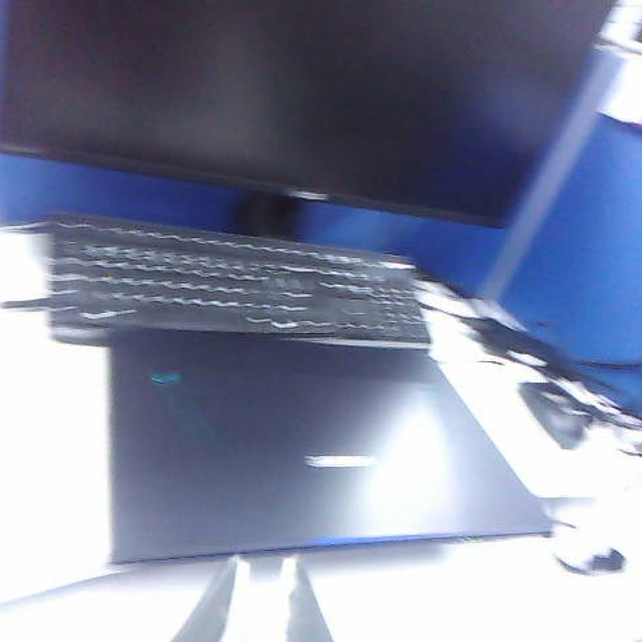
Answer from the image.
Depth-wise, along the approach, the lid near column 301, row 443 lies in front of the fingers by 315 mm.
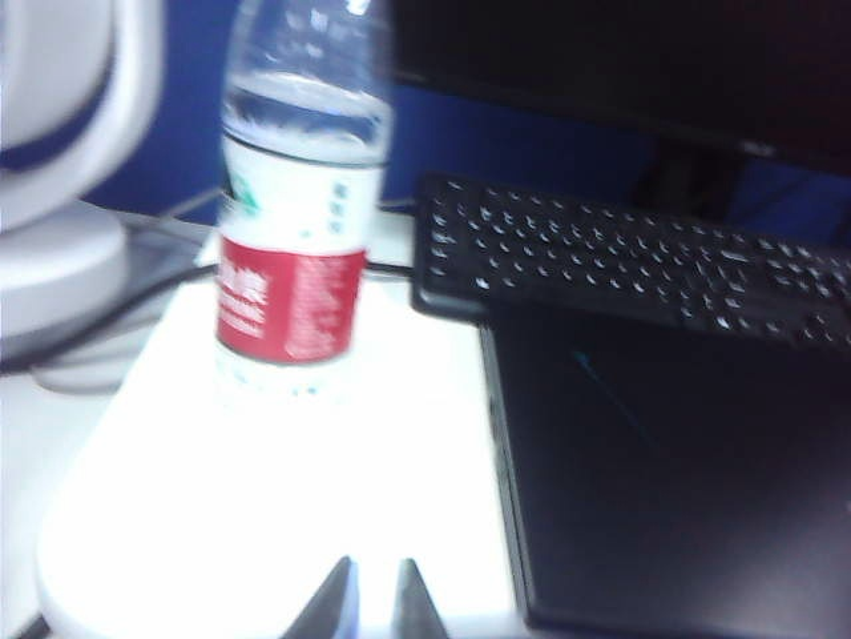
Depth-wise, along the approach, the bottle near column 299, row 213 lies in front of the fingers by 158 mm.
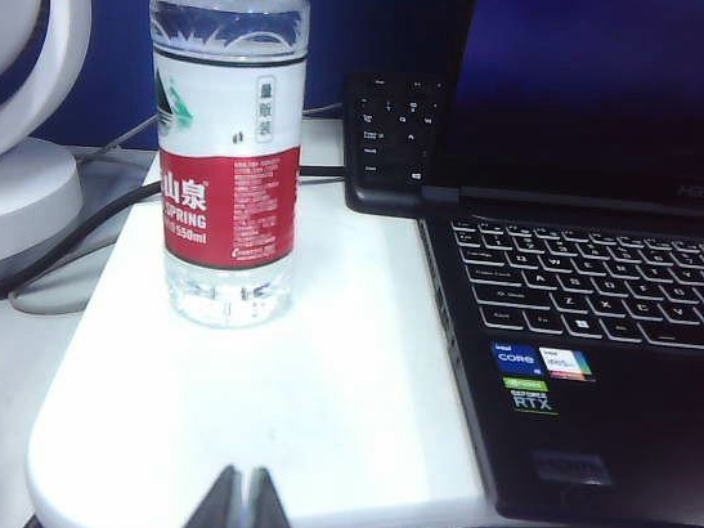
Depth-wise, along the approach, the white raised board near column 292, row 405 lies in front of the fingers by 112 mm.
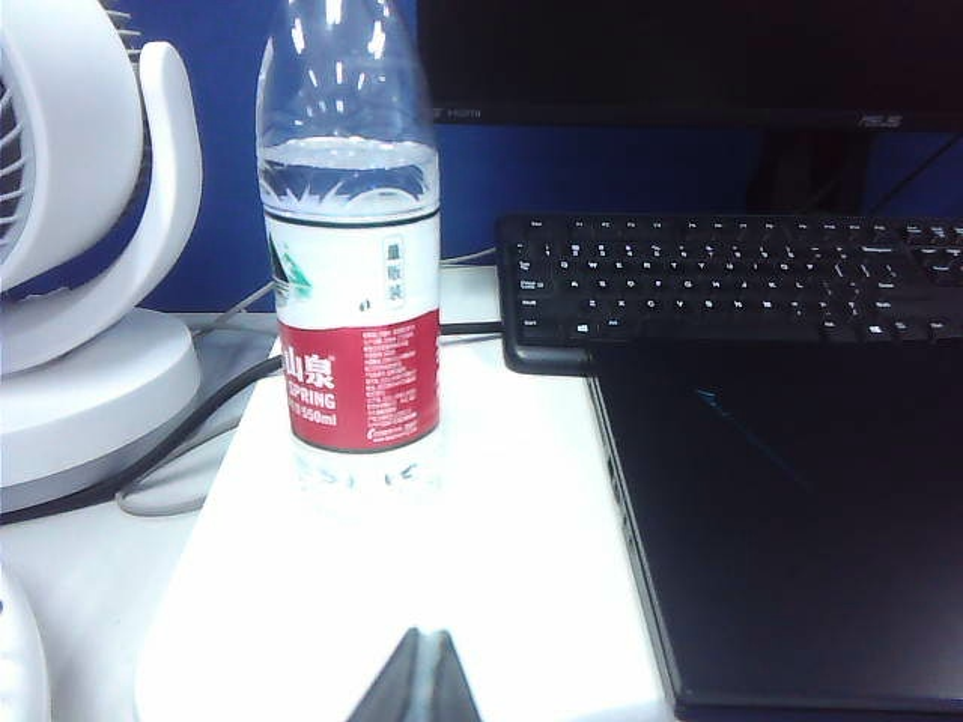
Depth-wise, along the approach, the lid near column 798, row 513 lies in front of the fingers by 134 mm.
